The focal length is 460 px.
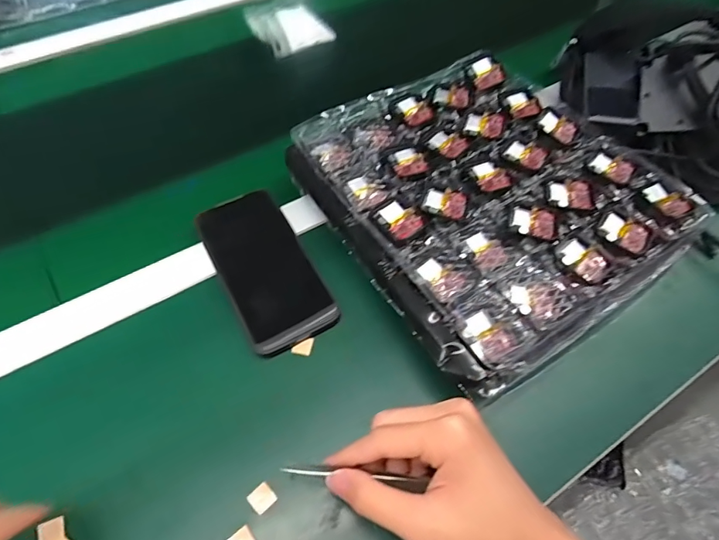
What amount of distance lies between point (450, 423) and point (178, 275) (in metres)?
0.270

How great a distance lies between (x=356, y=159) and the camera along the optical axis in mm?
433

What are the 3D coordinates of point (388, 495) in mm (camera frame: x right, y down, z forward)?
(17, 134, 274)

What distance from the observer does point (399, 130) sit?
460 mm

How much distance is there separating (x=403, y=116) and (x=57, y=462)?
1.427 ft

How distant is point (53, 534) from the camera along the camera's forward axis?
307 mm

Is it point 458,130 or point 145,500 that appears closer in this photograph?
point 145,500

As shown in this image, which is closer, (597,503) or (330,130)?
(330,130)

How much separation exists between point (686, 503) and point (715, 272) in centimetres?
76.0

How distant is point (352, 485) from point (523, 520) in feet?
0.337

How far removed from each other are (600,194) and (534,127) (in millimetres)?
96

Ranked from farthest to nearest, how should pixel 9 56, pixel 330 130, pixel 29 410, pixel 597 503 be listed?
pixel 597 503, pixel 9 56, pixel 330 130, pixel 29 410

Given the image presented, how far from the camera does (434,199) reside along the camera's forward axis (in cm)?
40.4

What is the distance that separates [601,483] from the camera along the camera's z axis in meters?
0.954

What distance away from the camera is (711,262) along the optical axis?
1.380 feet

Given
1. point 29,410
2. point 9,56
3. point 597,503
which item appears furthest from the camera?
point 597,503

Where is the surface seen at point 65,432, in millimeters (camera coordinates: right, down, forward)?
(-240, 132, 378)

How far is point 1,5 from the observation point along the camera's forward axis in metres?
0.676

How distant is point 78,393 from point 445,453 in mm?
306

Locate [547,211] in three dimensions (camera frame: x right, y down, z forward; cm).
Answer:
(16.3, -5.1, 39.5)

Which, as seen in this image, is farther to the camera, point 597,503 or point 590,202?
point 597,503

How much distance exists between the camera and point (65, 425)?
379mm

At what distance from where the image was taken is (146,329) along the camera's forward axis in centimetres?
40.1
